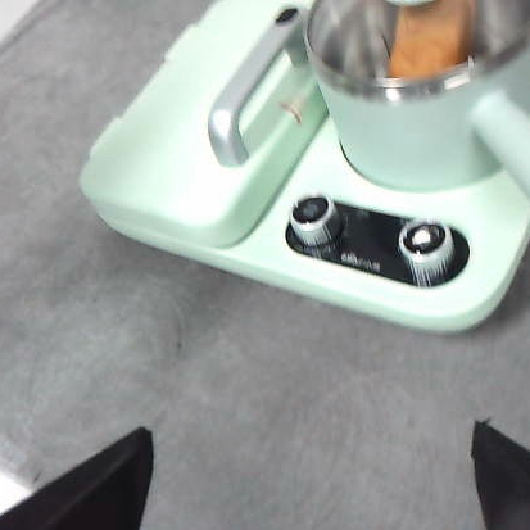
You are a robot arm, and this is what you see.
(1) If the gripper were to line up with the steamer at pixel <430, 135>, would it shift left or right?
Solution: right
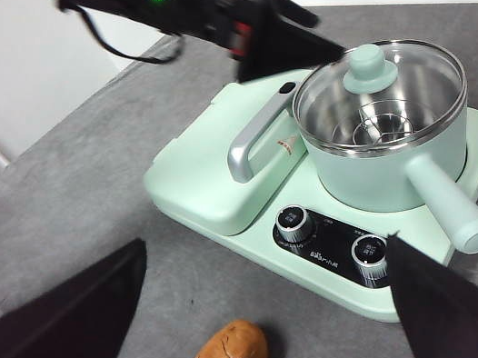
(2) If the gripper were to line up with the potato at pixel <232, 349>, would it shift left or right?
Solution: left
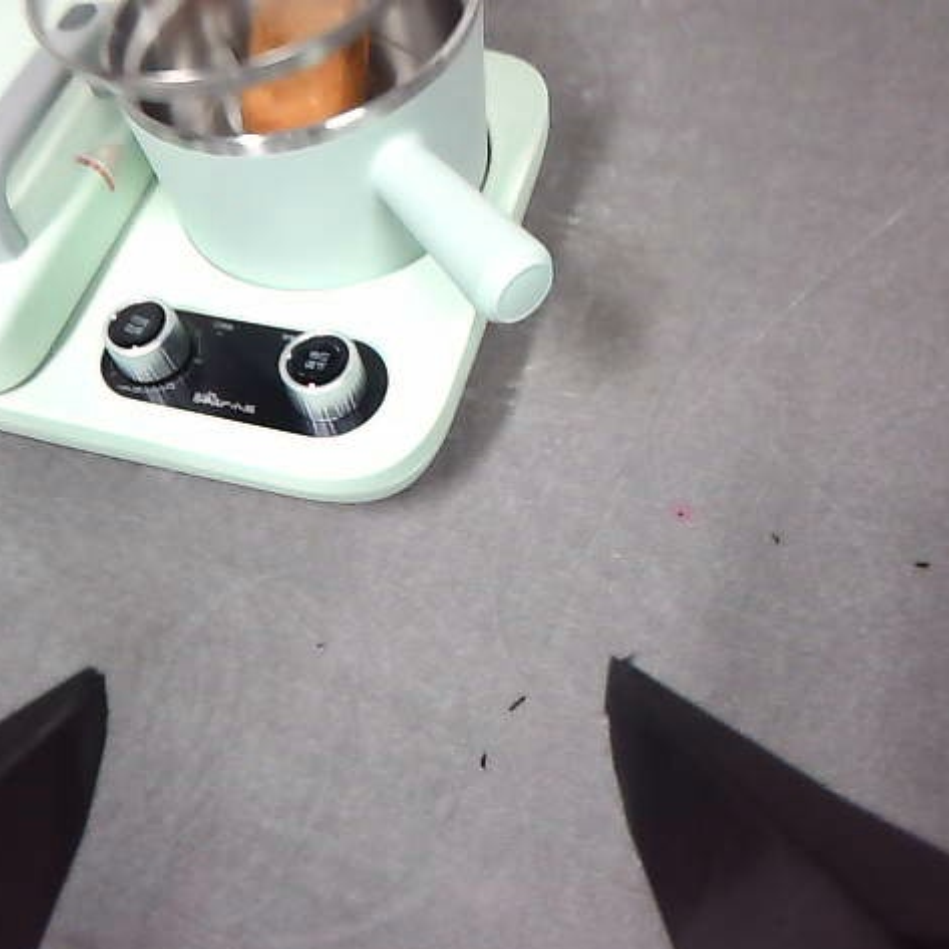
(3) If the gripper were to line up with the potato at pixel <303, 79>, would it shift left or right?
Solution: left
